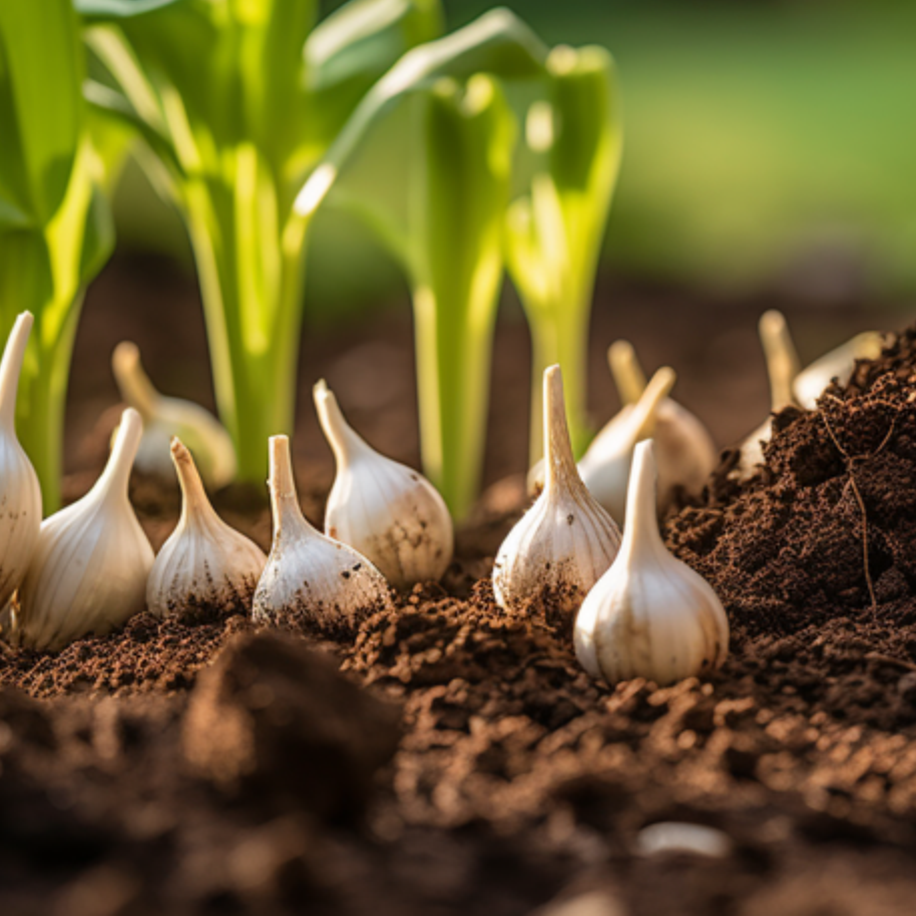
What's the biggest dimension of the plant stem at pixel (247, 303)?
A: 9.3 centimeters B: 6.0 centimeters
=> A
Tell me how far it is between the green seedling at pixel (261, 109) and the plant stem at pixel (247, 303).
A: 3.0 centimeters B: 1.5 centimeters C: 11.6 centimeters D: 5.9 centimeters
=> D
